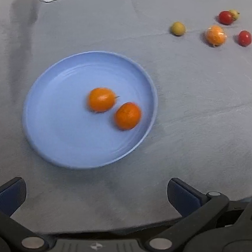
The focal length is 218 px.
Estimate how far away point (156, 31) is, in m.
0.390
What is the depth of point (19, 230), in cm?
6.6
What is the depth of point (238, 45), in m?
0.344
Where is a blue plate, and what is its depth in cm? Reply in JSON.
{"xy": [57, 136], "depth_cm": 31.8}
